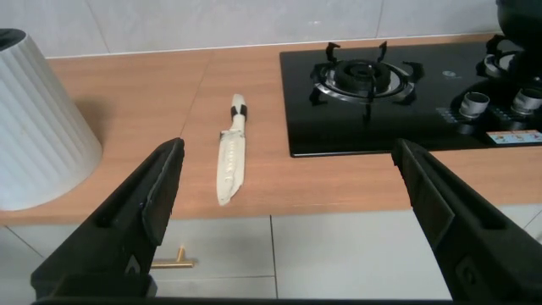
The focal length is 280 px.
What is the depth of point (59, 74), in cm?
71.8
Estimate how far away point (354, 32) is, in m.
0.844
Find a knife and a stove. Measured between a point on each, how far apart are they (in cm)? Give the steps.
Knife: pixel (230, 170), depth ≈ 40.7 cm
Stove: pixel (439, 96), depth ≈ 54.5 cm
Gap in the image plane ≈ 41.6 cm
Depth gap = 54.5 - 40.7 = 13.8 cm
Distance = √(gap in the image plane² + depth gap²) = √(41.6² + 13.8²) = 43.8 cm
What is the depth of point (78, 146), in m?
0.409
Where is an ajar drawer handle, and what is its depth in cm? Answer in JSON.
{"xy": [175, 265], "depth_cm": 47.3}
